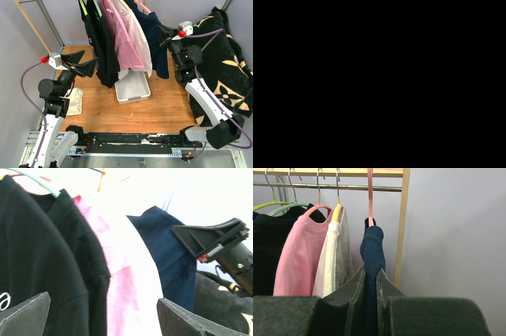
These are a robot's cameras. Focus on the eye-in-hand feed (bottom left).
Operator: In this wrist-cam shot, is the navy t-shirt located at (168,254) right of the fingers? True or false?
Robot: true
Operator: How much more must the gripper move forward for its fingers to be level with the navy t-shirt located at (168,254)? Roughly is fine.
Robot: Projected onto the approach axis, the distance from the fingertips to the navy t-shirt located at (168,254) comes to 9 inches.
